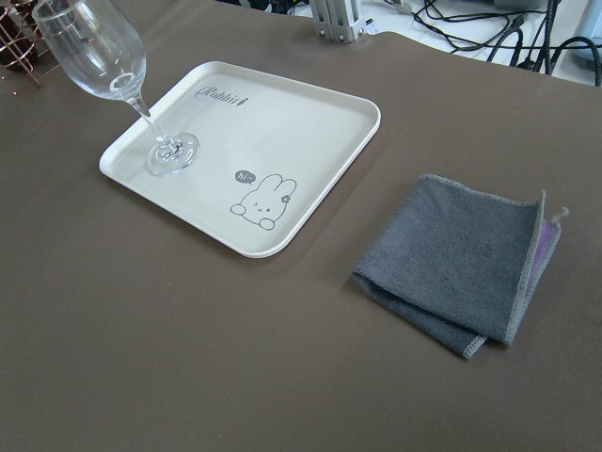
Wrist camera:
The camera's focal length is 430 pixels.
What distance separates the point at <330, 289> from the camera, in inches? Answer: 14.5 inches
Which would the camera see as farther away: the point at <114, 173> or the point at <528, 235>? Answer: the point at <114, 173>
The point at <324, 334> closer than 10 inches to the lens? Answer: nope
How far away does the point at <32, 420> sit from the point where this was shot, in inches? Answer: 14.7 inches
